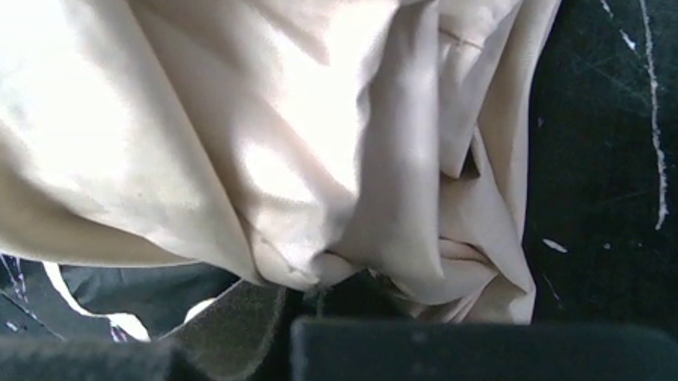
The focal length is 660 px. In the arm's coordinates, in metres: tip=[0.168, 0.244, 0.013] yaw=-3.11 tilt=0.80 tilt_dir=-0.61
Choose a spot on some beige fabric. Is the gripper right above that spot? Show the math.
Beige fabric: at (225, 94)
Where the gripper would land: (335, 217)
Error right in the image ≈ 0.022 m, after correcting for the viewing angle (in raw pixels, the point is left of the landing spot)
Error up in the image ≈ 0.048 m
Image right, in the arm's axes = (cos(yaw), sin(yaw)) = (cos(-3.11), sin(-3.11)) = (-1.000, -0.032)
Image up, in the arm's axes = (-sin(yaw), cos(yaw)) = (0.032, -1.000)
Move = error right * image right + error up * image up = 0.022 * (-1.000, -0.032) + 0.048 * (0.032, -1.000) = (-0.020, -0.049) m
Target = tip + move = (0.168, 0.244) + (-0.020, -0.049) = (0.148, 0.195) m
Length of the move = sqrt((-0.020)^2 + (-0.049)^2) = 0.053 m
Lined up (within 0.02 m)? 0.053 >= 0.02, so no
